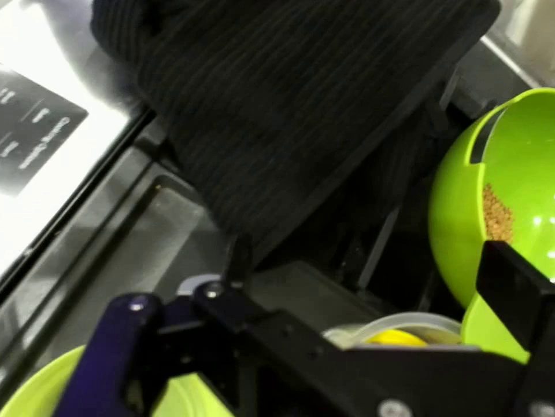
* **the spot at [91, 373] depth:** 0.084m
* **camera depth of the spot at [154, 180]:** 0.273m
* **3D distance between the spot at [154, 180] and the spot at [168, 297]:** 0.075m
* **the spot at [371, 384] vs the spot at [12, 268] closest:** The spot at [371, 384]
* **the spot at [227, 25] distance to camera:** 0.225m
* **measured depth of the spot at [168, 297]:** 0.273m
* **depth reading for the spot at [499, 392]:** 0.081m
